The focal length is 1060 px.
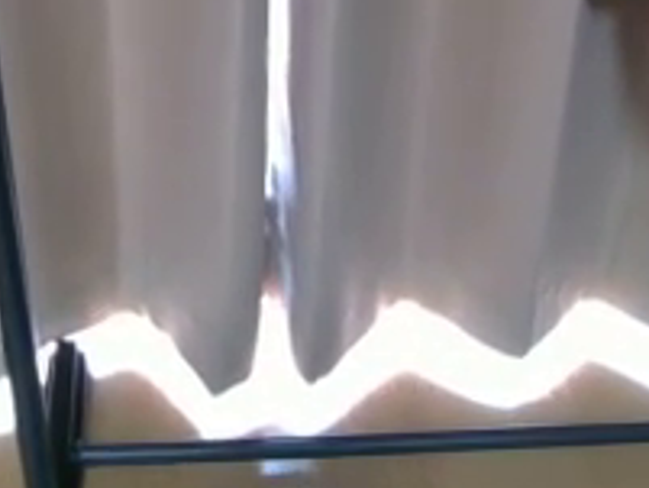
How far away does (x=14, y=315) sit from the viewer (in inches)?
27.99

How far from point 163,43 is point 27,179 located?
0.547 ft

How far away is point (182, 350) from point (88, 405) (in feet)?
0.316

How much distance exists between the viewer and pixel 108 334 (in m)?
0.973

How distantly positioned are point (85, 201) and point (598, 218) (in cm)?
44.2

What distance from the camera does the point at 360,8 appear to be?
763 mm

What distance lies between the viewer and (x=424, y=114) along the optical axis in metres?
0.846

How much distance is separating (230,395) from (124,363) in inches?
4.06

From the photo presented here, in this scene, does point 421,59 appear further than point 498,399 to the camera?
No

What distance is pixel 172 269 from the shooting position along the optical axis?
0.925 metres

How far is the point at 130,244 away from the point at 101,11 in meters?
0.235

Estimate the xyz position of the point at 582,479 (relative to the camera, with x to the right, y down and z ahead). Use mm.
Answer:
(211, 193, 926)

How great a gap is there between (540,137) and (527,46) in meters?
0.084

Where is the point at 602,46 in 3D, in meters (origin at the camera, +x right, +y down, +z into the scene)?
(0.207, -0.150, 0.801)

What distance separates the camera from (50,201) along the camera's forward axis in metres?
0.873

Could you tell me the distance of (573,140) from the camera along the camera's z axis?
86.3 cm

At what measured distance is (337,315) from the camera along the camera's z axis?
0.959 m

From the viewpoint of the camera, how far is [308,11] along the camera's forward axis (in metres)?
0.756

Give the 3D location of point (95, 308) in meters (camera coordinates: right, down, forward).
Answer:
(-0.211, 0.057, 0.964)
